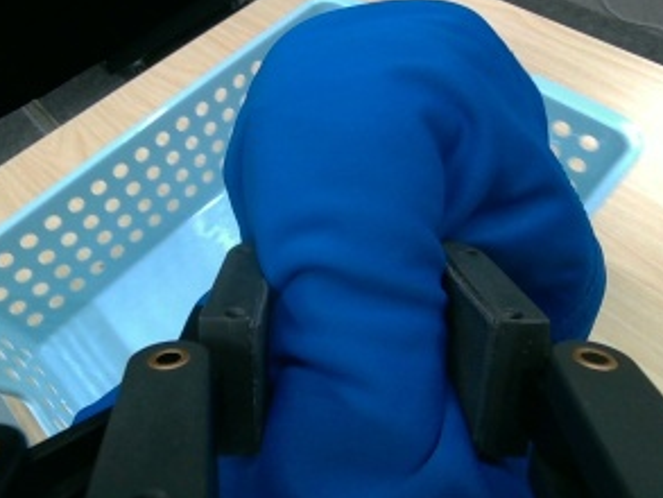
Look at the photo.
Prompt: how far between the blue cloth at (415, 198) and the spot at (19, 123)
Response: 1.485 meters.

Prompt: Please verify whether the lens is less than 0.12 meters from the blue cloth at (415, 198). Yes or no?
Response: Yes.

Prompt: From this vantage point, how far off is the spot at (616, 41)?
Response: 1.346 meters.

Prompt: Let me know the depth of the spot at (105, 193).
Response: 0.266 meters.

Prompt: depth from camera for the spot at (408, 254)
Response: 0.080 meters.

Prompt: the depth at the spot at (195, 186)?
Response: 0.315 meters.

